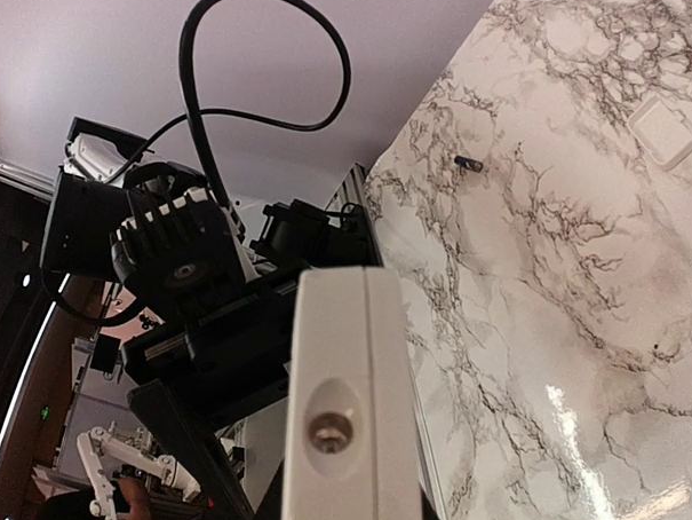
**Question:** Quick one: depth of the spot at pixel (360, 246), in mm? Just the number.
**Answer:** 538

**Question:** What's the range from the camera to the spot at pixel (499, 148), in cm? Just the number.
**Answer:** 37.6

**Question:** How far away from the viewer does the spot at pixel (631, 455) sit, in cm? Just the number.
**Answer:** 17.3

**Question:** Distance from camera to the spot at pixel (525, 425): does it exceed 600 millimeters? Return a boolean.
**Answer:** False

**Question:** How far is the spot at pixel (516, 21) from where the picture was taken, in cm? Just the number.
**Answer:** 40.2

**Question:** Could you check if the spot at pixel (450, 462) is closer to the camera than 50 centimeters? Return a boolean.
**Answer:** True

